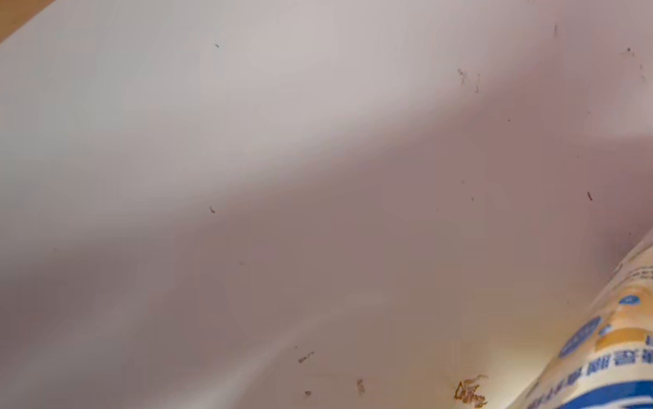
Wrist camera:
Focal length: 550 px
**Question:** Which is the closer of the two, the surface at x=88, y=259 or the surface at x=394, y=149? Return JSON.
**Answer:** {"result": "surface at x=88, y=259"}

**Question:** what is distance of the surface at x=80, y=44 to the camera
Give it in inches. Return JSON.
**Answer:** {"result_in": 10.1}

**Question:** need distance the surface at x=440, y=335 to the surface at x=266, y=294
Give it in inches. Return JSON.
**Answer:** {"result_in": 3.0}

**Question:** What is the Euclidean distance between the surface at x=394, y=149 and the surface at x=181, y=348 (inches)? Return JSON.
**Answer:** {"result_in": 4.7}

